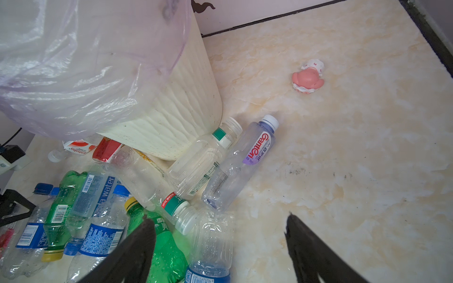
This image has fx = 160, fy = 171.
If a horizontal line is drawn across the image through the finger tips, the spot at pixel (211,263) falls below it.
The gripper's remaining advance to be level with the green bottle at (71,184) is 20.6cm.
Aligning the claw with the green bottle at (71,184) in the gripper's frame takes 33.6cm left and 16.0cm down.
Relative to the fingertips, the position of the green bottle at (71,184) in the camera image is higher.
